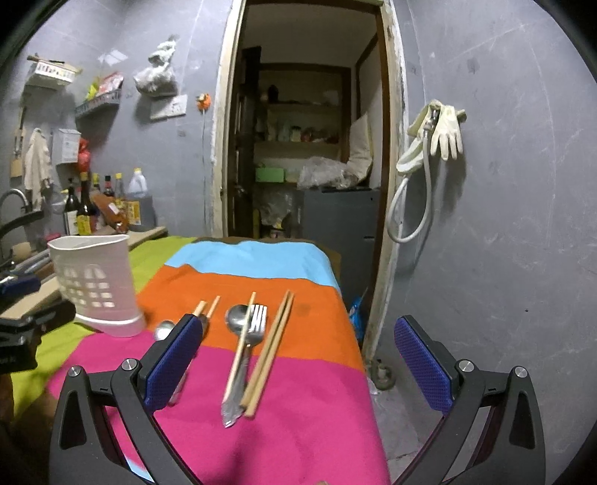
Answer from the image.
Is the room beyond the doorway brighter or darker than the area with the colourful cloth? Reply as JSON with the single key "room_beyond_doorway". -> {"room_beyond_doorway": "darker"}
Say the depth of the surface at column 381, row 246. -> 39 in
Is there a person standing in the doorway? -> No, nobody is there.
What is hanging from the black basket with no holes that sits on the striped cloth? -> The basket on the cloth is white and has holes in its side, and nothing is seen hanging from it.
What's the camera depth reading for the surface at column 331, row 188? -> 50 in
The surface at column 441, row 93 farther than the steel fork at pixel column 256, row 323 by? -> 12 in
